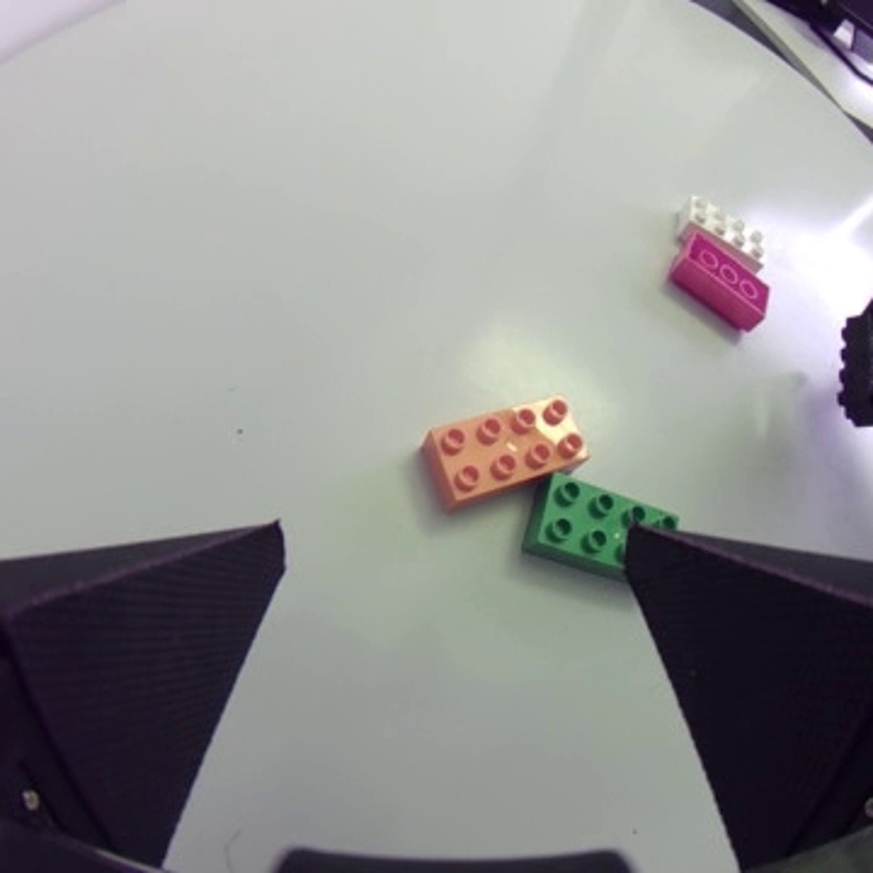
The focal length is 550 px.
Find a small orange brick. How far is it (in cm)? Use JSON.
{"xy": [488, 452], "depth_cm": 22.0}
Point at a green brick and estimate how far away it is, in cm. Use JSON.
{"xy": [585, 517], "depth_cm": 21.5}
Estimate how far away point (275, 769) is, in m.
0.164
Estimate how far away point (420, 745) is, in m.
0.181
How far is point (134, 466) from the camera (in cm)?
20.3
